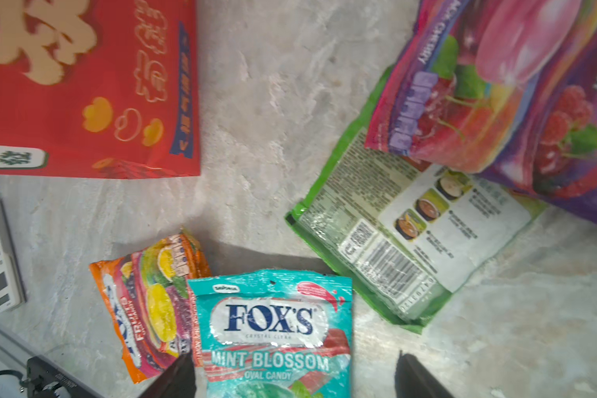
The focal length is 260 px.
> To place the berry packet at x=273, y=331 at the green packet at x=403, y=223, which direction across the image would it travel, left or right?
right
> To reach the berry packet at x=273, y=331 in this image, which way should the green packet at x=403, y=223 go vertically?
down
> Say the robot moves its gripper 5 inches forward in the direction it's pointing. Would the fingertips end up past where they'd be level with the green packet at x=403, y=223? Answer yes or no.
yes
